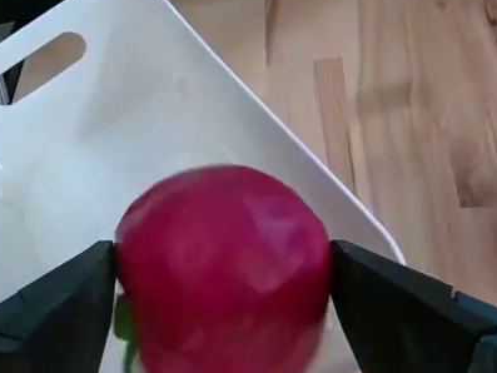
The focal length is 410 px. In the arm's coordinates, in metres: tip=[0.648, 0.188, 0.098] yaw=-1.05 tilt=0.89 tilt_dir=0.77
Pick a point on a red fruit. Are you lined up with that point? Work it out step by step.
Red fruit: at (219, 282)
Where the gripper would land, going straight down: (230, 256)
Offset right in the picture ~ 0.002 m
Offset up in the picture ~ -0.011 m
Picture right, in the arm's axes = (cos(yaw), sin(yaw)) = (cos(-1.05), sin(-1.05)) = (0.498, -0.867)
Picture up, in the arm's axes = (-sin(yaw), cos(yaw)) = (0.867, 0.498)
Move = offset right * picture right + offset up * picture up = 0.002 * (0.498, -0.867) + (-0.011) * (0.867, 0.498) = (-0.009, -0.007) m
New position = tip + move = (0.648, 0.188) + (-0.009, -0.007) = (0.639, 0.181) m
Distance to move = sqrt((-0.009)**2 + (-0.007)**2) = 0.011 m
Lined up (within 0.02 m)? 0.011 < 0.02, so yes
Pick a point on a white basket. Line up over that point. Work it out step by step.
White basket: at (95, 125)
Where the gripper would land, going straight down: (230, 256)
Offset right in the picture ~ -0.090 m
Offset up in the picture ~ 0.112 m
Picture right, in the arm's axes = (cos(yaw), sin(yaw)) = (cos(-1.05), sin(-1.05)) = (0.498, -0.867)
Picture up, in the arm's axes = (-sin(yaw), cos(yaw)) = (0.867, 0.498)
Move = offset right * picture right + offset up * picture up = -0.090 * (0.498, -0.867) + 0.112 * (0.867, 0.498) = (0.052, 0.134) m
New position = tip + move = (0.648, 0.188) + (0.052, 0.134) = (0.700, 0.322) m
Distance to move = sqrt(0.052**2 + 0.134**2) = 0.144 m
Lined up before moving (within 0.02 m)? 0.144 >= 0.02, so no
